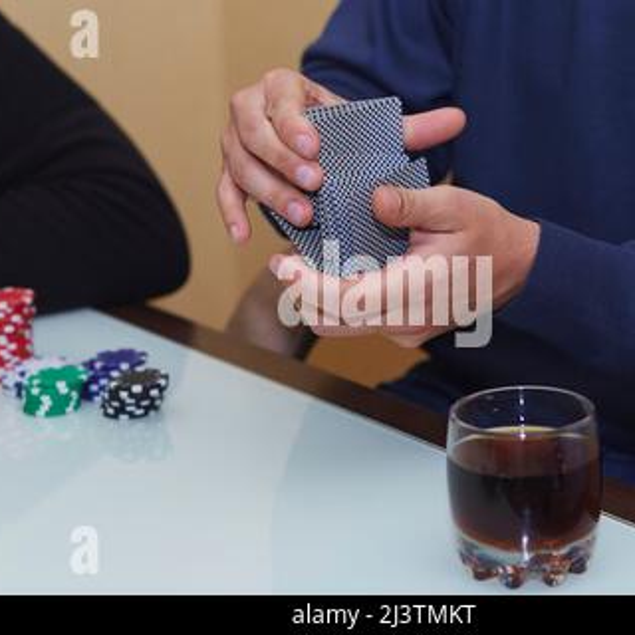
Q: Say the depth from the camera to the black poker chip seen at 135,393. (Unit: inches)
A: Close to 46.5 inches.
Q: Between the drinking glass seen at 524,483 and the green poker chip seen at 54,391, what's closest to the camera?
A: The drinking glass is closest.
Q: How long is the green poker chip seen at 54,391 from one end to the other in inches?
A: Around 1.6 inches, longest side.
